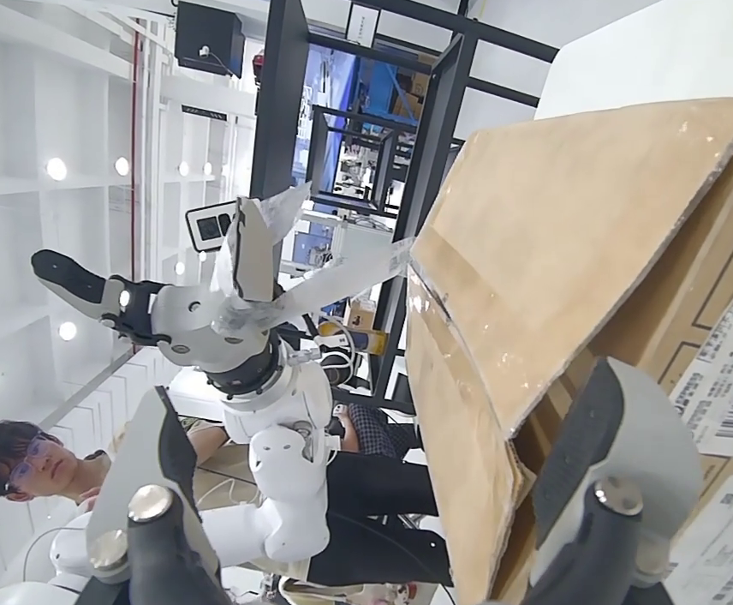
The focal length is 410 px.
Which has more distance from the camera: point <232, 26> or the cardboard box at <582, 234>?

Point <232, 26>.

